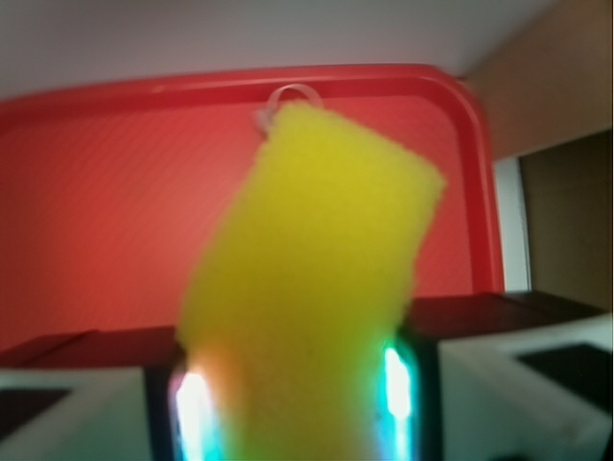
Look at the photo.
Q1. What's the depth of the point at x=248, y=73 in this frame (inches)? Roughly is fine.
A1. 9 in

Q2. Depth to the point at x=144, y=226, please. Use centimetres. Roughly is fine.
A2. 23 cm

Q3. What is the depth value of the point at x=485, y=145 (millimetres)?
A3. 233 mm

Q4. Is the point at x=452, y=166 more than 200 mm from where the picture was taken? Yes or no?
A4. Yes

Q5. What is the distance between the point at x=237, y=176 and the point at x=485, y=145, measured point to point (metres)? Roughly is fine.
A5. 0.19 m

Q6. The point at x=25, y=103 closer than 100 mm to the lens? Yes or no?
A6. No

